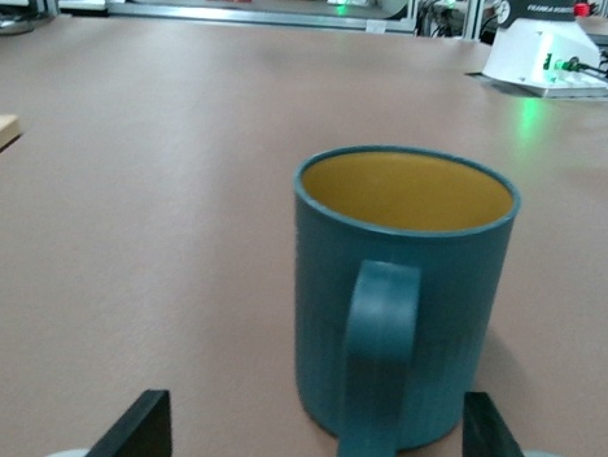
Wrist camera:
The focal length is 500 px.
- pixel (495, 78) range from camera: 821mm
- closer to viewer pixel (192, 361) vs the cup near (401, 284): the cup near (401, 284)
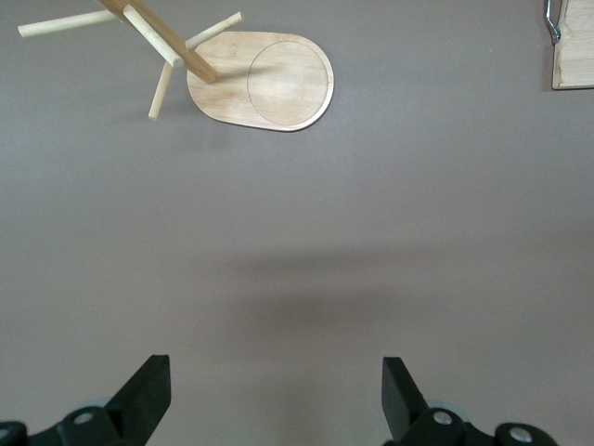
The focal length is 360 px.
- the mug tree near (264, 84) range from camera: 527mm
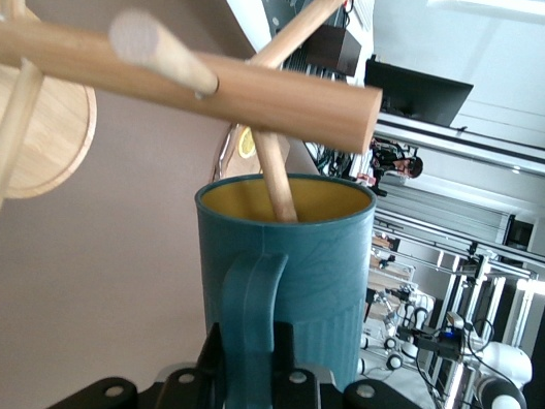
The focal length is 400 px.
- the cup near (288, 273) range from camera: 141mm
